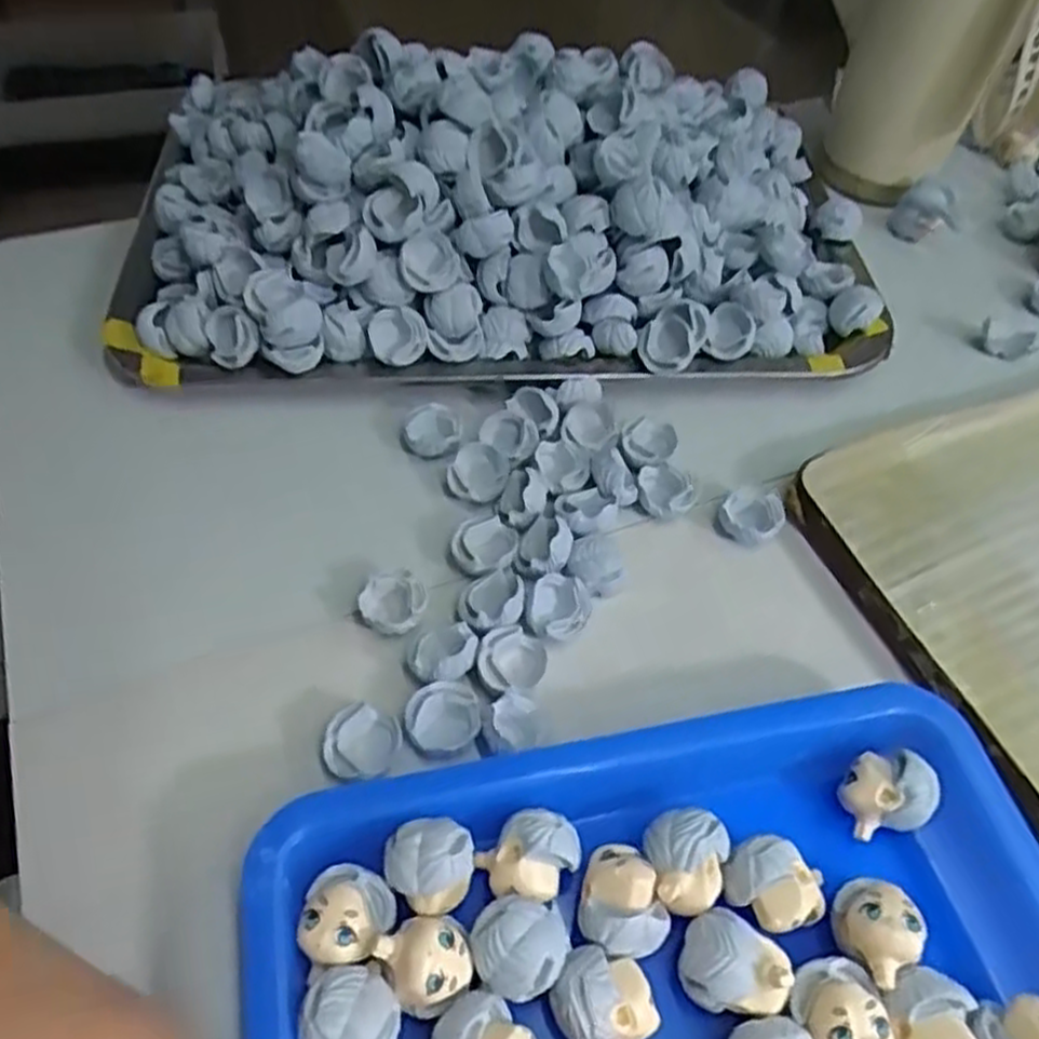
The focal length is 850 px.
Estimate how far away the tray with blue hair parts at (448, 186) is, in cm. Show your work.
Endpoints: (101, 322), (888, 313)
Actual size ≈ 37.3 cm
Apparent size = sqrt((888 - 101)^2 + (322 - 313)^2) = 787 px
Depth = focal length * actual size / apparent size = 850 * 37.3 / 787 = 40.3 cm
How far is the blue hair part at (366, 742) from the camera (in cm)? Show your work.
Endpoints: (321, 742), (402, 742)
Actual size ≈ 2.6 cm
Apparent size = 402 - 321 = 81 px
Depth = focal length * actual size / apparent size = 850 * 2.6 / 81 = 27.3 cm
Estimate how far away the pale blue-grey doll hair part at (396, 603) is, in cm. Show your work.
Endpoints: (356, 603), (427, 603)
Actual size ≈ 2.5 cm
Apparent size = 427 - 356 = 71 px
Depth = focal length * actual size / apparent size = 850 * 2.5 / 71 = 29.9 cm
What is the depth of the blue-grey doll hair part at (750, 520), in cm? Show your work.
Endpoints: (716, 517), (785, 517)
Actual size ≈ 2.7 cm
Apparent size = 785 - 716 = 69 px
Depth = focal length * actual size / apparent size = 850 * 2.7 / 69 = 33.3 cm
